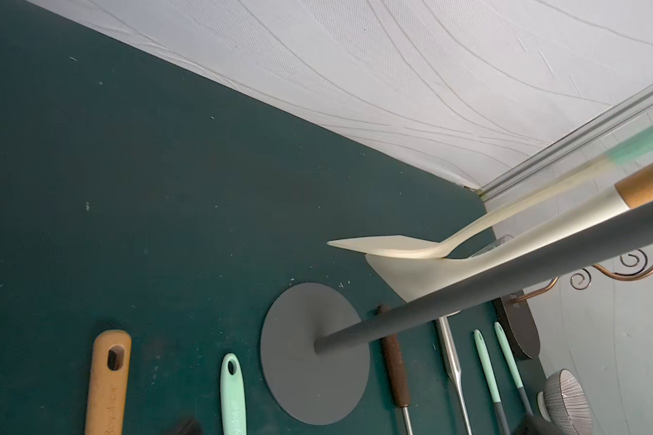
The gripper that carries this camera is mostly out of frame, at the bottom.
> Lateral shift needed to align the end effector with the orange handle @ (114,343)?
Left 17.3 cm.
> What's the approach distance from the fingertips to the mint-handled spatula @ (231,374)?
14.5 cm.
> Looking at this photo, what's the depth of the orange handle @ (114,343)?
23.1 cm.
> Work out how far left or right the mint-handled spatula @ (231,374) is from the claw.
Left 11.2 cm.
